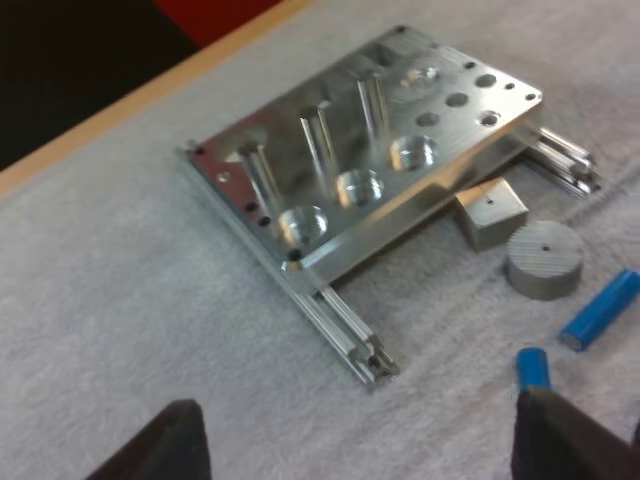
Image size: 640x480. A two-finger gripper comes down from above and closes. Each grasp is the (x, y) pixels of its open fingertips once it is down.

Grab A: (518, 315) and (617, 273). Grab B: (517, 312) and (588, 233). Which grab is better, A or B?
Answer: B

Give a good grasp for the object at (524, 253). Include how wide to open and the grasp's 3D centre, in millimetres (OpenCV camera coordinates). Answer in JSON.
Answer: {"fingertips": [[491, 264], [598, 270]], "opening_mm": 71, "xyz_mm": [151, 11, 439]}

